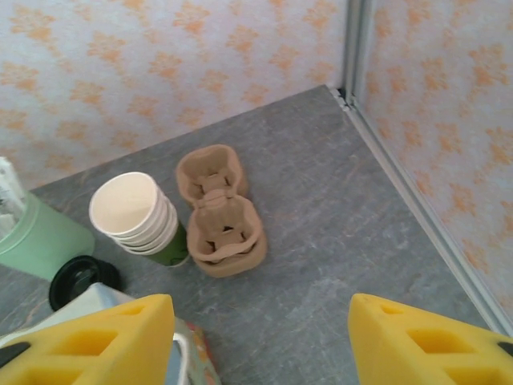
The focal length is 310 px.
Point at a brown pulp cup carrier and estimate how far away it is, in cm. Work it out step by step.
Position in the image: (218, 215)
Opposite edges: (189, 220), (250, 201)
Size in pixels = sqrt((250 - 189)^2 + (220 - 201)^2) = 64 px
Real size: about 9.3 cm
Depth = focal length * real size / size in pixels = 310 * 9.3 / 64 = 45.0 cm
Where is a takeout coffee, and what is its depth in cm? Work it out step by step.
Position in the image: (167, 228)
Opposite edges: (117, 244), (169, 202)
Size in pixels = sqrt((169 - 117)^2 + (244 - 202)^2) = 67 px
Real size: about 8.3 cm
Depth = focal length * real size / size in pixels = 310 * 8.3 / 67 = 38.4 cm
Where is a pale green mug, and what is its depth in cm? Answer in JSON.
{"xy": [39, 236], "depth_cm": 45.5}
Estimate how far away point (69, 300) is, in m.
0.478
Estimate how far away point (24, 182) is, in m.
0.653
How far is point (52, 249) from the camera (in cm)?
48.1
